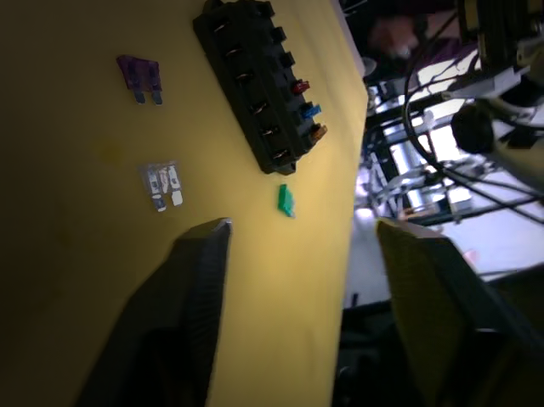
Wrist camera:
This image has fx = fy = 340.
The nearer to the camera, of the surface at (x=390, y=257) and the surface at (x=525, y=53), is the surface at (x=390, y=257).
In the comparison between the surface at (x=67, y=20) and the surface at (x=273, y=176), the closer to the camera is the surface at (x=67, y=20).
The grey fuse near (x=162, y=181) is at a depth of 5.0 in.
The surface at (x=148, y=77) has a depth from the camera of 5.3 in.
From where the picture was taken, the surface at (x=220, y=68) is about 7.1 in away.
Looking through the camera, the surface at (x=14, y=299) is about 3.1 in away.
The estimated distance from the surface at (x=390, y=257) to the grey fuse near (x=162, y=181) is 3.4 in.
